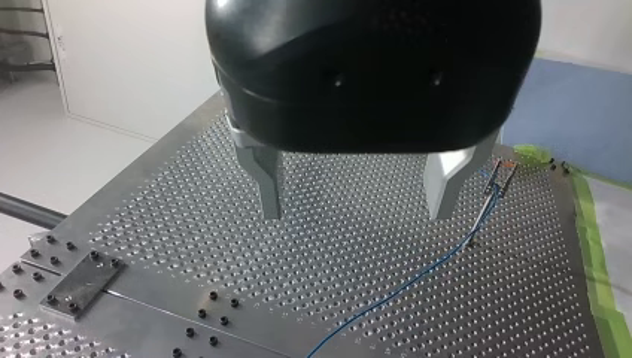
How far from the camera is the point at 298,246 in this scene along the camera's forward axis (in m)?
0.70

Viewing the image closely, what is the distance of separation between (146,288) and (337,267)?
0.27 metres

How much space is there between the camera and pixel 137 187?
743mm

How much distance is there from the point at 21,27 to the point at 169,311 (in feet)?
6.93

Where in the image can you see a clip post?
[501,175]

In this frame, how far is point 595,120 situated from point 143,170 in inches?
45.29

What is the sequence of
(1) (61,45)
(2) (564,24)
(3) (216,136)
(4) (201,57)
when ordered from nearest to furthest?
(3) (216,136)
(2) (564,24)
(4) (201,57)
(1) (61,45)

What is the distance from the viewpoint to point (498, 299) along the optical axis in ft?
2.24

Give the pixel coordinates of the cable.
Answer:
[446,258]

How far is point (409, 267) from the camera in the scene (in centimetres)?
70.2

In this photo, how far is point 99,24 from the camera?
1.73 meters

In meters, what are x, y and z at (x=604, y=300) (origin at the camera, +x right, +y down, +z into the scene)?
(0.448, 0.170, 0.718)

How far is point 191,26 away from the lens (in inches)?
64.04

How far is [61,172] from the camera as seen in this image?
1774 mm

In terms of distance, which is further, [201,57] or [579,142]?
[201,57]

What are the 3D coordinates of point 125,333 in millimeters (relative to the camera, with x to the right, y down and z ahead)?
(-230, 165, 535)

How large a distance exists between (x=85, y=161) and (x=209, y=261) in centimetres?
145.6

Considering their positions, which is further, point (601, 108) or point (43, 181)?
point (43, 181)

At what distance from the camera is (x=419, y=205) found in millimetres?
835
